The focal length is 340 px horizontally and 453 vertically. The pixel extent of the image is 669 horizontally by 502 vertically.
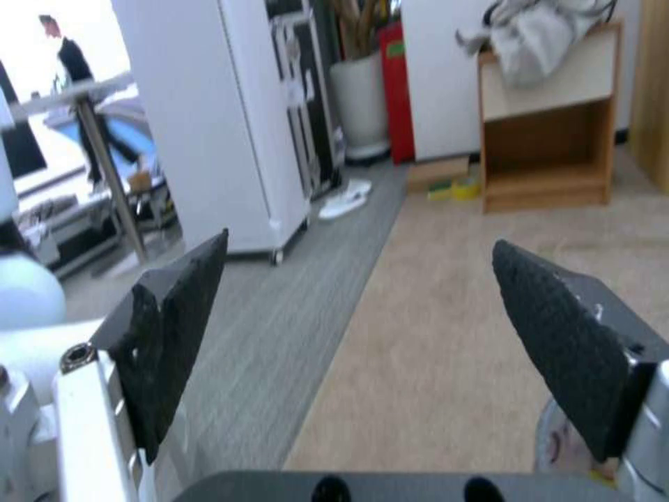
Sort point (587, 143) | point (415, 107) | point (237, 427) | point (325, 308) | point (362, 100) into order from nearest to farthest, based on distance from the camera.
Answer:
1. point (237, 427)
2. point (325, 308)
3. point (587, 143)
4. point (415, 107)
5. point (362, 100)

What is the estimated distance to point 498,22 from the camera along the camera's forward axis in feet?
3.69

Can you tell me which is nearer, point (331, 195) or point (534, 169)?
point (534, 169)

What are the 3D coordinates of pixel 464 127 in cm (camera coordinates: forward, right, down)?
(165.0, 63.7, -44.2)

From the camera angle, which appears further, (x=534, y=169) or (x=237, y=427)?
(x=534, y=169)

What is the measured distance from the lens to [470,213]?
1328mm

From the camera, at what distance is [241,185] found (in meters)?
1.37

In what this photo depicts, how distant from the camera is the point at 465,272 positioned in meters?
1.05

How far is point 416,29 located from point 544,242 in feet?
3.07

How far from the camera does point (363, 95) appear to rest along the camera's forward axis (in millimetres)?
1982

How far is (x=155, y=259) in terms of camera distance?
1.83 metres

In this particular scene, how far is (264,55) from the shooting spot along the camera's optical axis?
134.9 cm

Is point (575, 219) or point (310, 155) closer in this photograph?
point (575, 219)

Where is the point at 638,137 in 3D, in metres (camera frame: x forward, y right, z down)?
(1.287, 1.166, -0.318)

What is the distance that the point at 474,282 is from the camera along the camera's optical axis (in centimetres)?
100.2

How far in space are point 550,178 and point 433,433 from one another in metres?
0.93

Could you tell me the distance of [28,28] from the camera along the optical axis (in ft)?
8.24

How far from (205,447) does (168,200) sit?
177.5cm

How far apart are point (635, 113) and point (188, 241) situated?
1.89 meters

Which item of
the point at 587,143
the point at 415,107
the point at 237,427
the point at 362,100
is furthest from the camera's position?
the point at 362,100

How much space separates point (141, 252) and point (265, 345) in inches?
52.05

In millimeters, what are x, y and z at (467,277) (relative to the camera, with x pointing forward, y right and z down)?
(1026, 404, 65)

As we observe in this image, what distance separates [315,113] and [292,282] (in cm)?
86.6
